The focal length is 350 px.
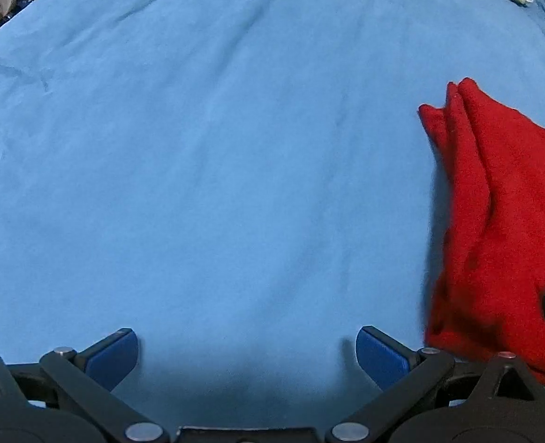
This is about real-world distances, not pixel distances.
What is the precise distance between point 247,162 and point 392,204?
0.317 ft

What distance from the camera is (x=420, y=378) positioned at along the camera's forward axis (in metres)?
0.078

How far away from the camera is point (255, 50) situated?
0.290m

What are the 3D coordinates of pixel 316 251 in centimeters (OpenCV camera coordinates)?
(2.5, 1.6, 19.2)

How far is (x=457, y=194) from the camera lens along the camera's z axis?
20.4 cm

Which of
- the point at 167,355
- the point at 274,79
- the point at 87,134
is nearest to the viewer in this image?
the point at 167,355

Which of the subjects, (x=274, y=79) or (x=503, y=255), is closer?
(x=503, y=255)

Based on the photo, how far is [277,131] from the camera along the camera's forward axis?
0.236m

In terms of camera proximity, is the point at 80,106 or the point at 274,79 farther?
the point at 274,79

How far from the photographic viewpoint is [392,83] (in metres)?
0.294

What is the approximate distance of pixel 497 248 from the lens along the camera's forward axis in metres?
0.172

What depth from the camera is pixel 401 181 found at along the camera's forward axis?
229mm

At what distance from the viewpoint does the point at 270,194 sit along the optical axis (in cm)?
20.7

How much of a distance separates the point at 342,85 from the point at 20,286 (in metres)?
0.279

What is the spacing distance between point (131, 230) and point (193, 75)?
14.6cm

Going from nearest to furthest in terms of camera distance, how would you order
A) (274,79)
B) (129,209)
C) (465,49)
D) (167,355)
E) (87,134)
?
(167,355)
(129,209)
(87,134)
(274,79)
(465,49)

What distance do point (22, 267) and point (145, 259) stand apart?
0.076m

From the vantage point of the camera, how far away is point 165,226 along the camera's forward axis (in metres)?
0.187

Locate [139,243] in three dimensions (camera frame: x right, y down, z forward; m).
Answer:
(-0.072, 0.011, 0.179)

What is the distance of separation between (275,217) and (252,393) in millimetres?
98

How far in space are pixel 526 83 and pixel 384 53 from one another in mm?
252

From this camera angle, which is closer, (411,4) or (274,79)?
(274,79)

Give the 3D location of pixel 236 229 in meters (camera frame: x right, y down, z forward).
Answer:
(-0.020, 0.004, 0.192)
